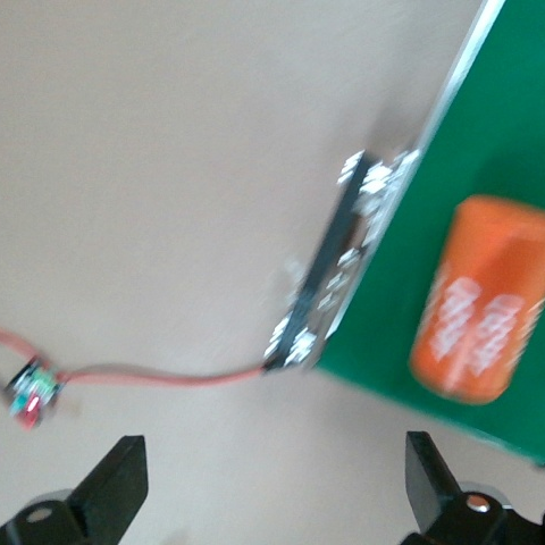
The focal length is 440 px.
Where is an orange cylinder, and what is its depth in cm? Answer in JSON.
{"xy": [493, 302], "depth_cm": 18.6}
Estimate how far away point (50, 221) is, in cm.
32.0
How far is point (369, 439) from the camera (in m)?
0.354
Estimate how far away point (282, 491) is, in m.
0.394
